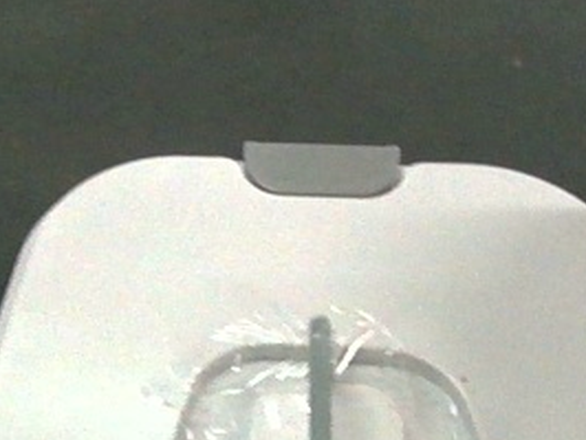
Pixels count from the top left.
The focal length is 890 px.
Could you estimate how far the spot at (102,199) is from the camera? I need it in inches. Its depth is about 14.5 inches.
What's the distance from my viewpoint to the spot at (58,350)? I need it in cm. Somewhere near 31.3 centimetres.
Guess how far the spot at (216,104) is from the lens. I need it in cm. 44.2 centimetres from the camera.
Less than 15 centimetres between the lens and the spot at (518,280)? no
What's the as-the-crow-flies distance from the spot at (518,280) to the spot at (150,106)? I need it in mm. That's roughly 199 millimetres.
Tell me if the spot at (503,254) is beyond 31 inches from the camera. no
